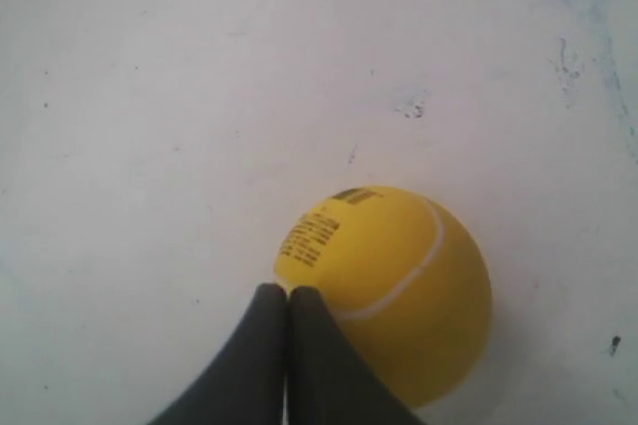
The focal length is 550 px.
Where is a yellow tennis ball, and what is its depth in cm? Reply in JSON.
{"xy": [396, 269], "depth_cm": 12.5}
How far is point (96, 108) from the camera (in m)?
0.207
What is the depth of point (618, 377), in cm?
16.7
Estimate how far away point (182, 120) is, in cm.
20.0
